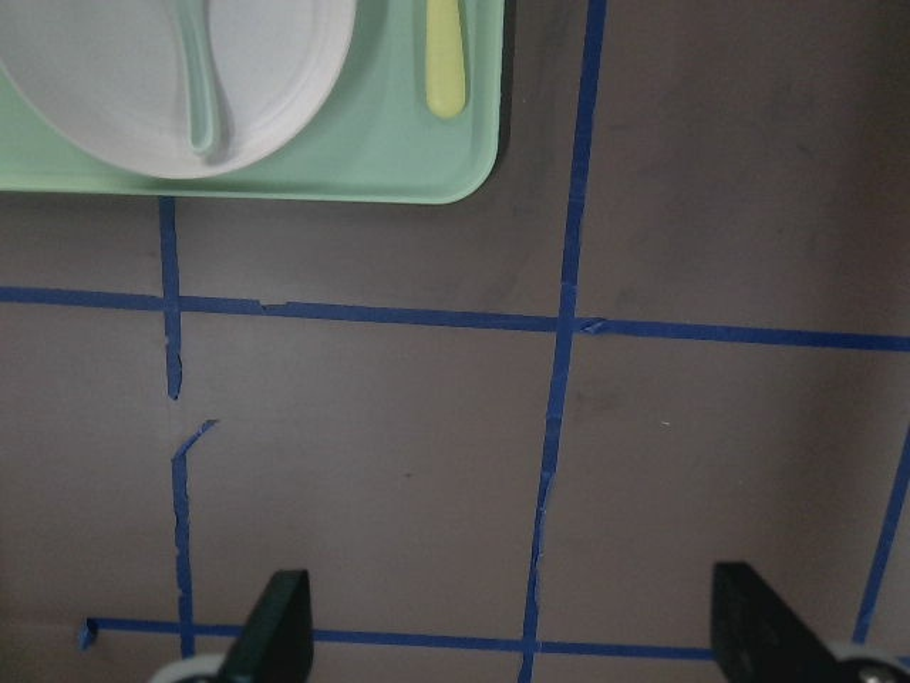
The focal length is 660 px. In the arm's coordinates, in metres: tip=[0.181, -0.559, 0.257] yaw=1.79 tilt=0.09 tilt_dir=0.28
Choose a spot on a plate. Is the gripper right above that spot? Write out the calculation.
Plate: pixel (95, 64)
Where the gripper would land: (477, 356)
Gap right in the image ≈ -0.210 m
Gap up in the image ≈ 0.176 m
Image right, in the arm's axes = (cos(yaw), sin(yaw)) = (cos(1.79), sin(1.79)) = (-0.217, 0.976)
Image up, in the arm's axes = (-sin(yaw), cos(yaw)) = (-0.976, -0.217)
Move = gap right × image right + gap up × image up = -0.210 × (-0.217, 0.976) + 0.176 × (-0.976, -0.217) = (-0.126, -0.243) m
Target = tip + move = (0.181, -0.559) + (-0.126, -0.243) = (0.055, -0.802) m
Distance to move = √((-0.126)² + (-0.243)²) = 0.274 m
Lined up (within 0.02 m)? 0.274 ≥ 0.02, so no
